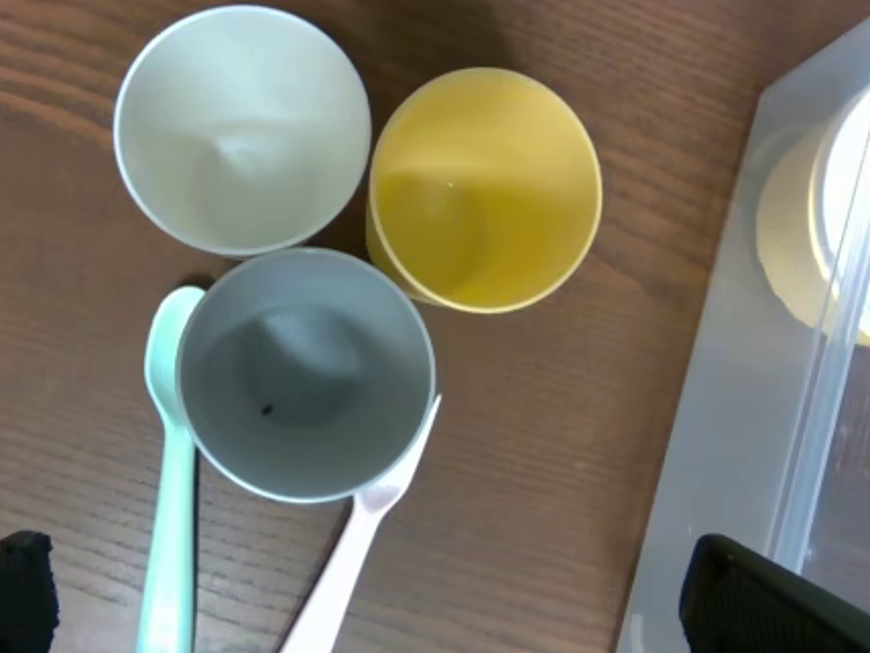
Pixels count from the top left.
Q1. If I want to set a napkin beside the yellow cup located at 484,173 on the side away from the teal spoon located at 163,643, which side of the yellow cup located at 484,173 is that in the image, left or right?
A1. right

Q2. If the gripper moves right in the camera's view, relative to the teal spoon located at 163,643 is it heading away from it or toward it?
A2. away from it

Q3. Which way should the gripper move sideways to back away from the yellow cup located at 484,173, right or left, from the camera's view?
A3. left

